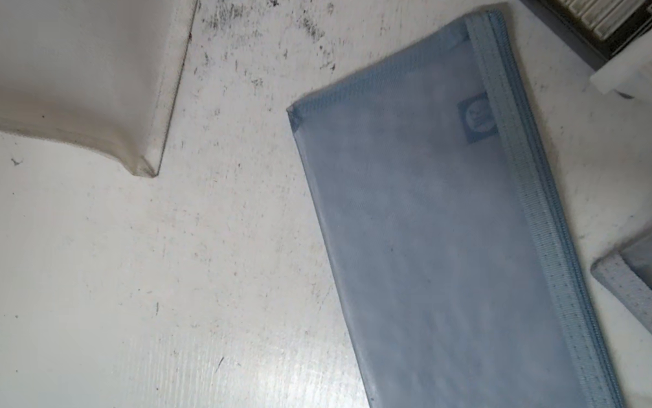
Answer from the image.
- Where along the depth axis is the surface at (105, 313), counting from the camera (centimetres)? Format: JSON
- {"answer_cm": 31.7}
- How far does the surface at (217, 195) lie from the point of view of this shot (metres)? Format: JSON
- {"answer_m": 0.282}
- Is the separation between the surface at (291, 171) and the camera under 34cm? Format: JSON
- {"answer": true}
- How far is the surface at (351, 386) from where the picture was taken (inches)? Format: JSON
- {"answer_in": 9.4}
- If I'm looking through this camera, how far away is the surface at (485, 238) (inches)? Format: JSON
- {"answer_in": 8.6}
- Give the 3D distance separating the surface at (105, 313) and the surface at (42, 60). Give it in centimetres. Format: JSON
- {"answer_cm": 17.0}
